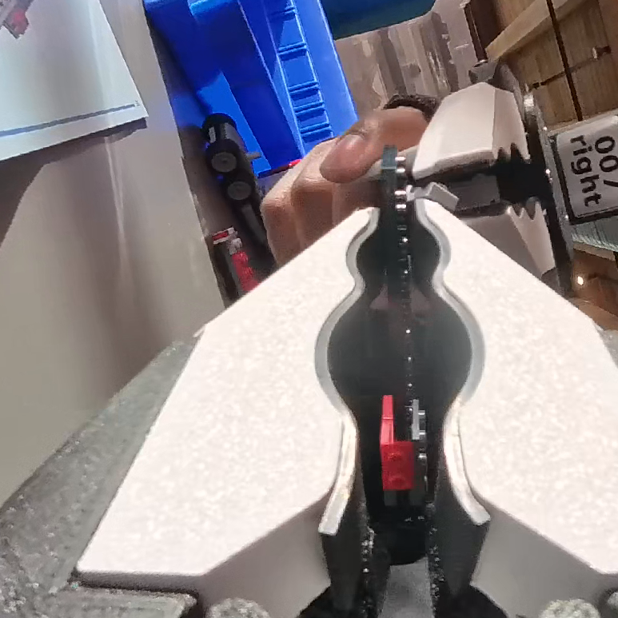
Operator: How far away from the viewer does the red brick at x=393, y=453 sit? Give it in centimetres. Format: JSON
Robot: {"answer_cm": 11}
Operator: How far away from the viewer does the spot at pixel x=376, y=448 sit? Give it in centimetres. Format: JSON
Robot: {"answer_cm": 11}
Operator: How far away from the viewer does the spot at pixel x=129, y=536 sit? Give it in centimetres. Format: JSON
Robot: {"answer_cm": 7}
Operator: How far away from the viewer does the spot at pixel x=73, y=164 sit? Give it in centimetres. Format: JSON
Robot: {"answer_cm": 21}
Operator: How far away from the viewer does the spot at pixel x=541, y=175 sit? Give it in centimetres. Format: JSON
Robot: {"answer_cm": 24}
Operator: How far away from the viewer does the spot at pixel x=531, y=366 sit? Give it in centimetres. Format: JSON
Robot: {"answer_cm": 9}
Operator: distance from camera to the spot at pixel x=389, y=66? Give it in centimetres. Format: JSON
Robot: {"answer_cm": 192}
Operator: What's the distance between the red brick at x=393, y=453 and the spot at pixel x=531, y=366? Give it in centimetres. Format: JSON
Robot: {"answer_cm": 3}
